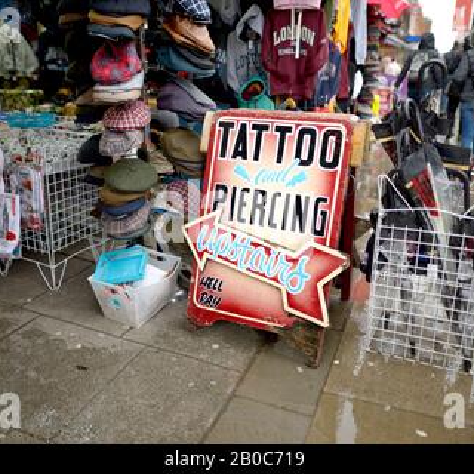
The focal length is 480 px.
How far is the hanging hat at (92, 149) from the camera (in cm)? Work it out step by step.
Endpoints: (76, 158), (111, 159)
True size ≈ 25.5 cm
Apparent size = √((111 − 76)² + (159 − 158)²) = 35 px
Depth = focal length × true size ÷ apparent size = 480 × 25.5 ÷ 35 = 349.7 cm
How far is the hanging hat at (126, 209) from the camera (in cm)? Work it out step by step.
Endpoints: (101, 211), (146, 202)
True size ≈ 31.1 cm
Apparent size = √((146 − 101)² + (211 − 202)²) = 46 px
Depth = focal length × true size ÷ apparent size = 480 × 31.1 ÷ 46 = 324.5 cm
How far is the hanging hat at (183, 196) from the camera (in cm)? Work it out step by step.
Endpoints: (189, 178), (189, 214)
True size ≈ 27.6 cm
Apparent size = 214 − 178 = 36 px
Depth = focal length × true size ÷ apparent size = 480 × 27.6 ÷ 36 = 368.0 cm
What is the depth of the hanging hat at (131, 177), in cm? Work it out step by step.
Endpoints: (104, 176), (158, 176)
True size ≈ 36.3 cm
Apparent size = 158 − 104 = 54 px
Depth = focal length × true size ÷ apparent size = 480 × 36.3 ÷ 54 = 322.7 cm
